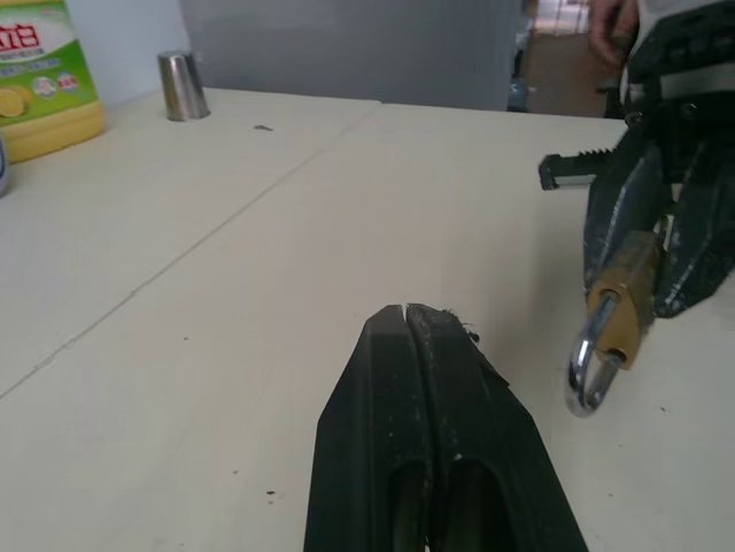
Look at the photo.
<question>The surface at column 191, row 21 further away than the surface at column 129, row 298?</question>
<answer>yes</answer>
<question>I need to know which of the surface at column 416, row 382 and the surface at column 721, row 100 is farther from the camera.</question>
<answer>The farther one is the surface at column 721, row 100.</answer>
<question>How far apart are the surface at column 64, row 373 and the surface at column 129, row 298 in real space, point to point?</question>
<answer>Roughly 6.3 cm in a straight line.</answer>
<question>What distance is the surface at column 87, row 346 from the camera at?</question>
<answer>25.9 cm or so.</answer>
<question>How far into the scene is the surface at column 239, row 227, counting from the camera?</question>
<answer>I'd estimate 35.5 cm.</answer>
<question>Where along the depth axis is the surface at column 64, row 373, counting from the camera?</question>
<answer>Somewhere near 24.3 cm.</answer>
